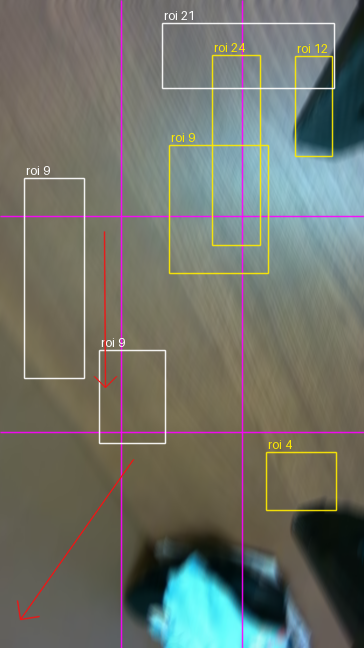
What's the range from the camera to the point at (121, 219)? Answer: 487 mm.
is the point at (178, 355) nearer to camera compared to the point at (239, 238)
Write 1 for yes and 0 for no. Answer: 0
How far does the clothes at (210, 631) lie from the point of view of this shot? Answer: 623 mm.
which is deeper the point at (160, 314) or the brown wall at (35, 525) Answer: The brown wall at (35, 525).
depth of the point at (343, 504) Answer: 570 mm.
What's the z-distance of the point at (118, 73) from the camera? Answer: 407 mm.
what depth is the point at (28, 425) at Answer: 663 mm.
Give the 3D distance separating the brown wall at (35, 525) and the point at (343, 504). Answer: 497 mm.
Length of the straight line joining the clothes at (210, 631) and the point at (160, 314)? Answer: 540 mm.
